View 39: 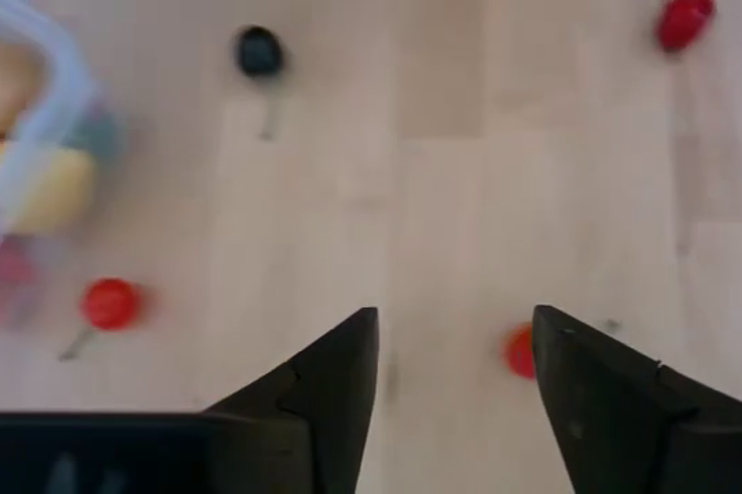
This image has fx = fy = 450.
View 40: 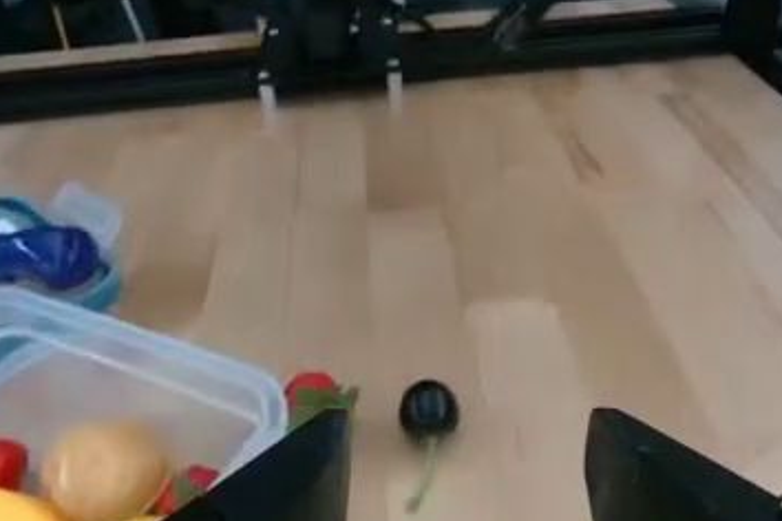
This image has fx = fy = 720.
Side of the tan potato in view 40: left.
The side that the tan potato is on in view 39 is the left.
